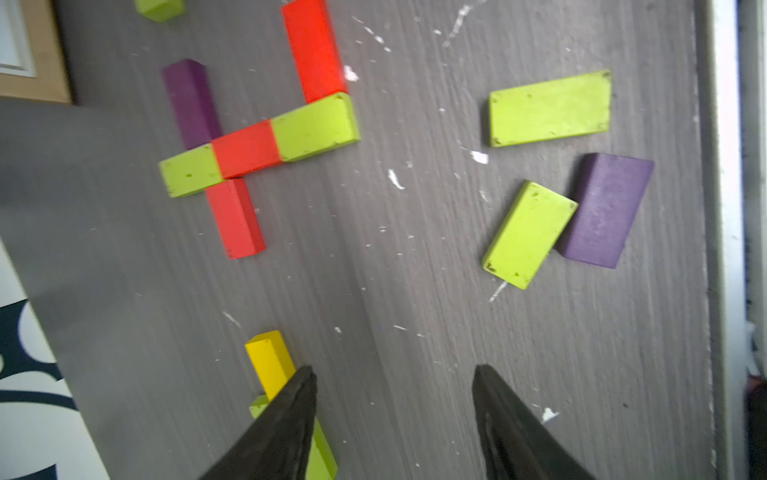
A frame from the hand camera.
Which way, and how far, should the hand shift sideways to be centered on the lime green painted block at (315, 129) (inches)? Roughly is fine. left 2 in
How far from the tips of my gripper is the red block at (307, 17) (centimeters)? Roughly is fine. 21 cm
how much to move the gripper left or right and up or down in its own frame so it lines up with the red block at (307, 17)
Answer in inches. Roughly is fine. left 2 in, up 5 in
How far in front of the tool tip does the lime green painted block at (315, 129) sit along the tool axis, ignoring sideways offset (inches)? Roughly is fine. 5 in
